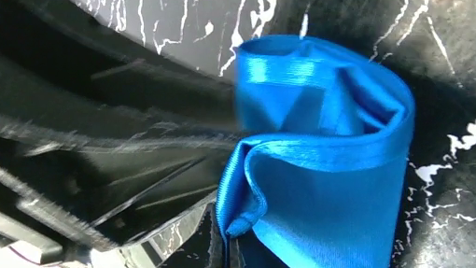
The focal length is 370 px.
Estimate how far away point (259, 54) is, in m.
0.125
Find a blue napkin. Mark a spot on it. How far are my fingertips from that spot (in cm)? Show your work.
Where the fingertips would meet: pixel (226, 211), depth: about 14.9 cm
Blue napkin: pixel (313, 183), depth: about 11.9 cm
Ahead = object depth - fingertip depth = 11.9 - 14.9 = -3.0 cm
Right of the fingertips: about 2.9 cm
Down from the fingertips: about -1.3 cm
Straight-line distance = sqrt(ahead^2 + right^2 + down^2) = sqrt((-3.0)^2 + 2.9^2 + (-1.3)^2) = 4.4 cm
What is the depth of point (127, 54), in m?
0.129
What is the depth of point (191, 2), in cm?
18.1
